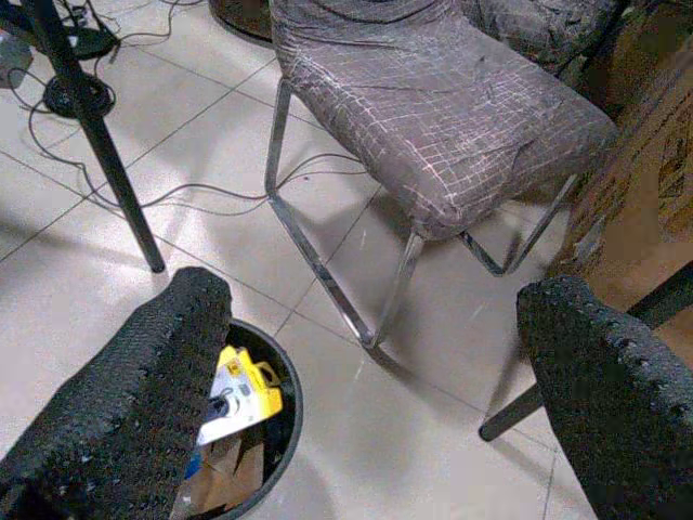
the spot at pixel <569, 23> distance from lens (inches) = 35.3
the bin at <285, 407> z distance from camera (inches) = 22.9
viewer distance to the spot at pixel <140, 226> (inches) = 31.7
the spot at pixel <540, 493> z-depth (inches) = 30.1
